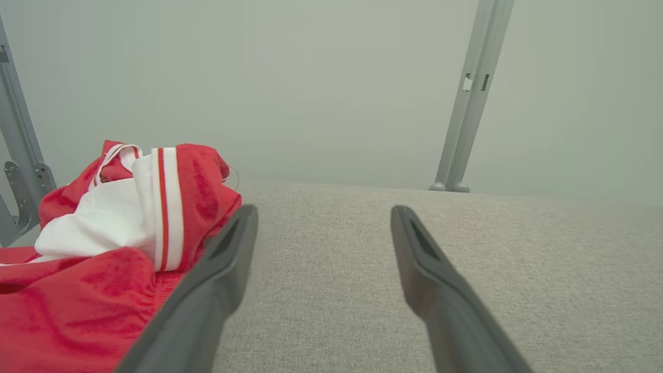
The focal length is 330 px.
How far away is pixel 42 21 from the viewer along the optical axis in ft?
2.031

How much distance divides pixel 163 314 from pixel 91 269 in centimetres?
15.8

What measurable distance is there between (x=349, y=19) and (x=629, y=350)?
64.2 cm

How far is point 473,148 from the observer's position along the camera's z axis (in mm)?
808

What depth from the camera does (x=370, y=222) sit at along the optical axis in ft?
1.269

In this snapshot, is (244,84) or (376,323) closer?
(376,323)

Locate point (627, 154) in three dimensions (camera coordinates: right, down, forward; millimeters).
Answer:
(723, -80, 830)

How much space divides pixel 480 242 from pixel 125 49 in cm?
73.2

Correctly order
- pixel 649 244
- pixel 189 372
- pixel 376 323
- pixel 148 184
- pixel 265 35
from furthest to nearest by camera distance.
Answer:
pixel 265 35 > pixel 649 244 > pixel 376 323 > pixel 148 184 > pixel 189 372

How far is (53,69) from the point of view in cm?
66.0

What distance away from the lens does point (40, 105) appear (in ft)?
2.268

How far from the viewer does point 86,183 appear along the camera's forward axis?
0.963ft

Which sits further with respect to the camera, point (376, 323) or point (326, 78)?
point (326, 78)

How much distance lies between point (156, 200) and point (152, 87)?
585 millimetres

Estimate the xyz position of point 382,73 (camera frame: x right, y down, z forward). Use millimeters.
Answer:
(107, -237, 712)

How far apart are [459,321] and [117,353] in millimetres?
179

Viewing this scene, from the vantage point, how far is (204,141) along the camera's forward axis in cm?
74.9

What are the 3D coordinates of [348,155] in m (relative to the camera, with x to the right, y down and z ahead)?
(0.039, -0.073, 0.787)

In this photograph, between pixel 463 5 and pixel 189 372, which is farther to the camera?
pixel 463 5

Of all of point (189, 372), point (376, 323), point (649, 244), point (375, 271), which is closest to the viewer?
point (189, 372)

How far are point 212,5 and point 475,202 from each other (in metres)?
0.589

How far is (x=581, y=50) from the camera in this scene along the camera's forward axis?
71.9 cm

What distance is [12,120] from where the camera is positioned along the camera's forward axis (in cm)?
68.8
